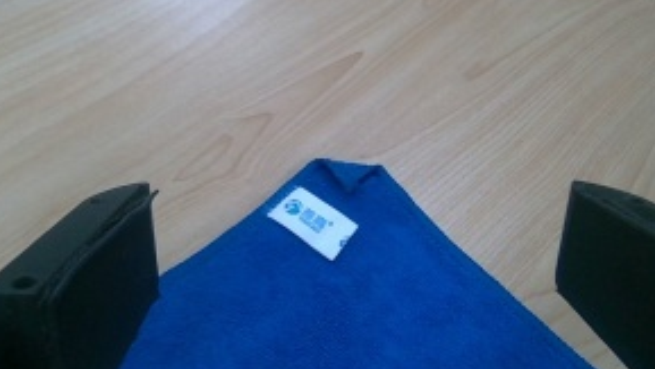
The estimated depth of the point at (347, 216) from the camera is 9 in.
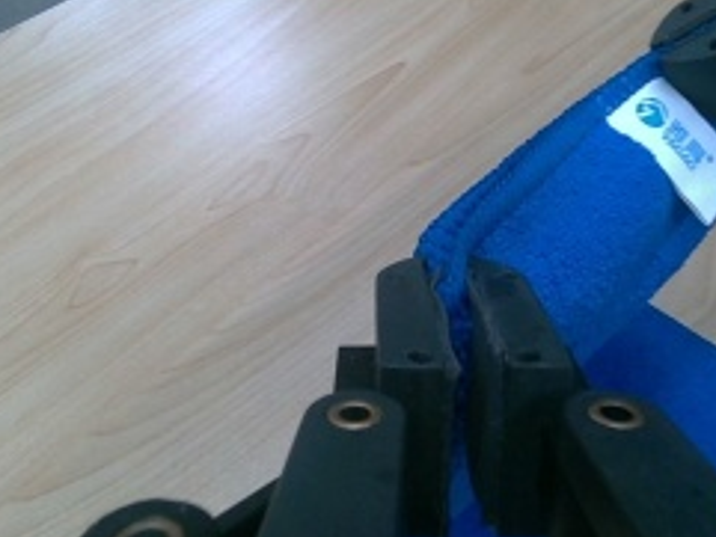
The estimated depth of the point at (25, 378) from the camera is 9 in.
